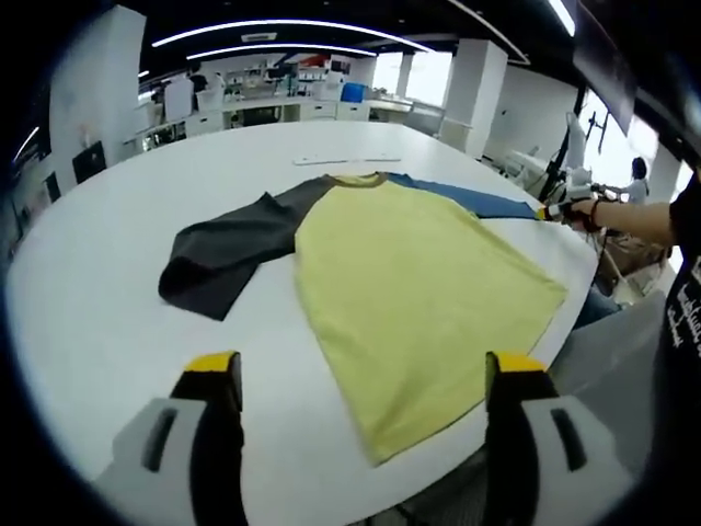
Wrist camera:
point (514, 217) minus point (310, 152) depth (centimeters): -10.6
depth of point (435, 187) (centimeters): 48.5
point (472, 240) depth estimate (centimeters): 35.0
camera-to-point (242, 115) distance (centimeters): 240.5
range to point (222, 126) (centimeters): 165.6
